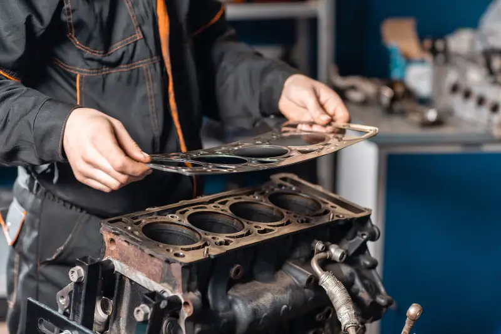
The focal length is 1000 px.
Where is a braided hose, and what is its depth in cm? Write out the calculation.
Pixel: (337, 296)
Edges: (315, 255), (356, 332)
Size in the image = sqrt((356 - 315)^2 + (332 - 255)^2) = 87 px
Actual size: about 12.0 cm
Depth = focal length * actual size / size in the image = 1000 * 12.0 / 87 = 137.9 cm
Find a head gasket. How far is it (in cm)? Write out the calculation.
Pixel: (265, 150)
Edges: (151, 167), (376, 131)
Size in the image = sqrt((376 - 151)^2 + (167 - 131)^2) = 228 px
Actual size: about 34.0 cm
Depth = focal length * actual size / size in the image = 1000 * 34.0 / 228 = 149.1 cm
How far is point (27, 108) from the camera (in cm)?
142.6
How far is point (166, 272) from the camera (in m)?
1.31
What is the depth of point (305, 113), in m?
1.66
